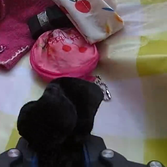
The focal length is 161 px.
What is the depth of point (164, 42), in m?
0.120
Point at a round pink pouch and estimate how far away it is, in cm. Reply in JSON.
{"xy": [63, 51], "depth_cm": 15.4}
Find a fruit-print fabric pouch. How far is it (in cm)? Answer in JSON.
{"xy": [85, 2], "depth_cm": 16.2}
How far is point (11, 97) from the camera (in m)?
0.146
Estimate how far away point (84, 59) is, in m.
0.153
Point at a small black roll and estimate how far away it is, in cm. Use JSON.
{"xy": [46, 20], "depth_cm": 17.3}
